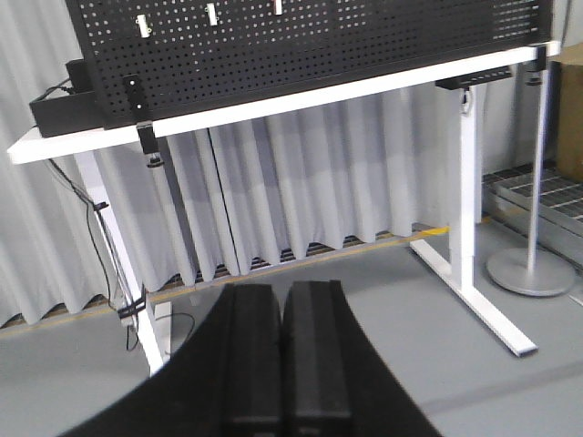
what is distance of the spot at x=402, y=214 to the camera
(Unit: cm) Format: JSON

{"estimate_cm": 186.8}

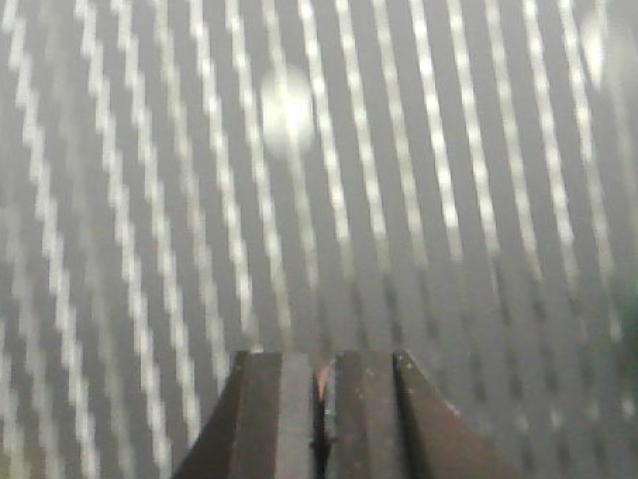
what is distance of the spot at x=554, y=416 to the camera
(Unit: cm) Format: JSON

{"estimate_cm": 31.0}

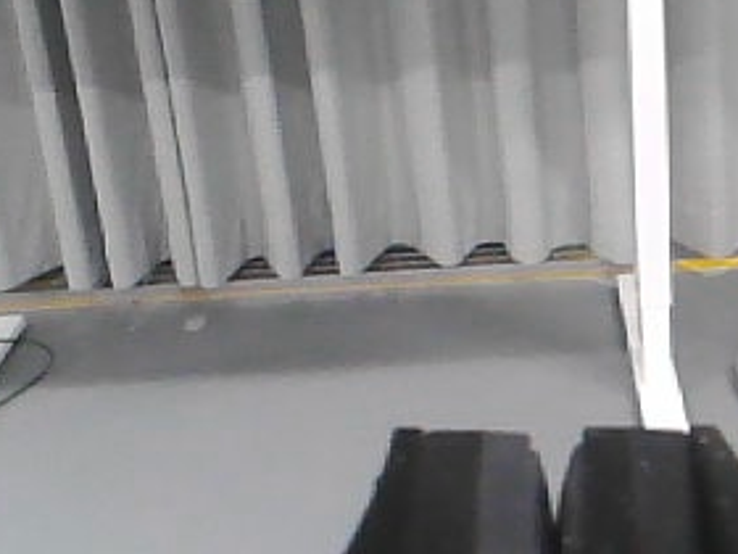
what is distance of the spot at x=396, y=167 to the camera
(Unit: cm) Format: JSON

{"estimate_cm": 223.3}

